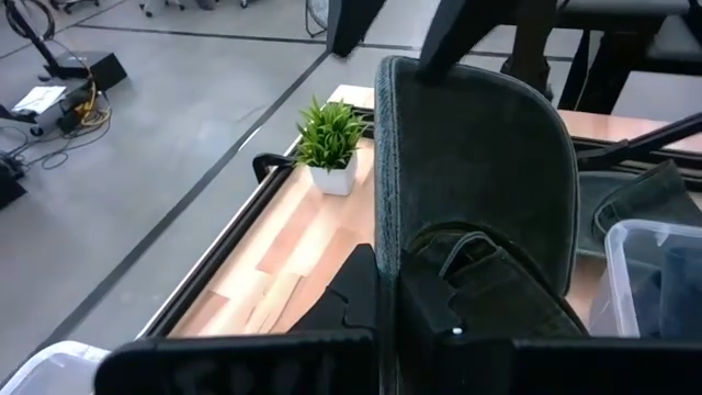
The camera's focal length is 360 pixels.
The distance between the lens and the small plant located at [328, 131] is 53.2 cm.
The distance between the lens and the hat located at [472, 165] is 17.3 cm.
The distance between the lens and point [351, 68] is 271.3 cm.
The distance between the lens and point [404, 347] is 8.2 cm.
The distance between the lens and point [237, 247] is 56.3 cm.
The distance between the lens and point [351, 284] is 7.8 cm.
Point [159, 98] sits 277.0 cm from the camera.
